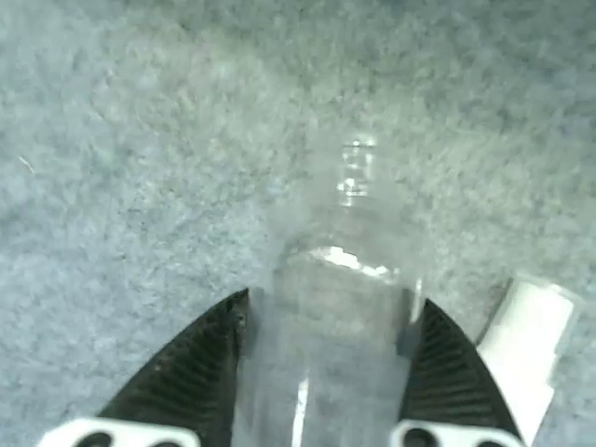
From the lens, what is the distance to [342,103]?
12.2cm

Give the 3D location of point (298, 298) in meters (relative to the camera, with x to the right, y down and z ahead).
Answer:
(-0.003, 0.021, 0.119)

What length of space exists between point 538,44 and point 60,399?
0.578 feet

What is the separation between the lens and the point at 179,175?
0.408ft

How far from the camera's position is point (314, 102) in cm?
12.2

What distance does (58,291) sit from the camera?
0.416ft

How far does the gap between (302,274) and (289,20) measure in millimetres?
73

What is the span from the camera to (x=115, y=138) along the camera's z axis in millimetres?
124

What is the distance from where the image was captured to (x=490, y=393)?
8.5cm

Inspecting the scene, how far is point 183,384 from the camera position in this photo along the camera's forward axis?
3.47 inches

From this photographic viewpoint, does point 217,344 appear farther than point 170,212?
No

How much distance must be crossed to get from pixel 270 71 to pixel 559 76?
83 millimetres

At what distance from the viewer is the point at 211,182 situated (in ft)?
0.407

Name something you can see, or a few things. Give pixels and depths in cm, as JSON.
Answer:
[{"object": "held bottle", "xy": [336, 269], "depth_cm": 11.7}]

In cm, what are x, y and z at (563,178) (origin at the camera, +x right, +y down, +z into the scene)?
(7.4, -1.3, 12.1)

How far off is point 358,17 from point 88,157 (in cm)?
8.9

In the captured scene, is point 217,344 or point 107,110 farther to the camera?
point 107,110
